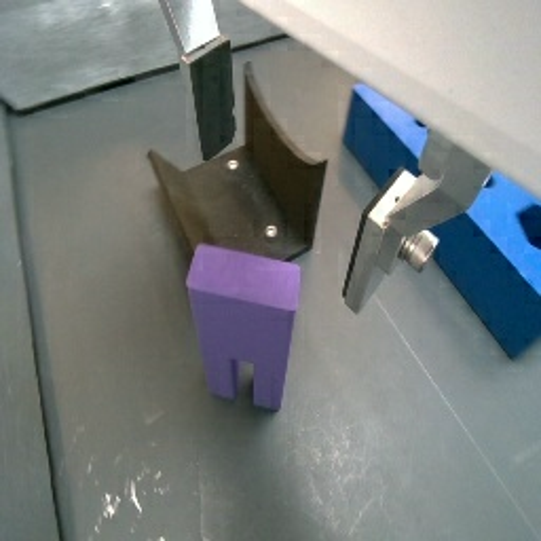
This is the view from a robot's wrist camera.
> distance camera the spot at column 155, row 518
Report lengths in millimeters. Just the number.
198
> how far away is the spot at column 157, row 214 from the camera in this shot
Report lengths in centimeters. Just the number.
31.1
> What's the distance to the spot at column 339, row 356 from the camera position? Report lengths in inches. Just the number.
9.9
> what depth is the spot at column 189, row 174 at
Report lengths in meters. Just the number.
0.327
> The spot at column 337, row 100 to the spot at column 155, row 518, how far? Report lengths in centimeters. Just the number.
37.8
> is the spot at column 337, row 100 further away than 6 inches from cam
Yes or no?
yes
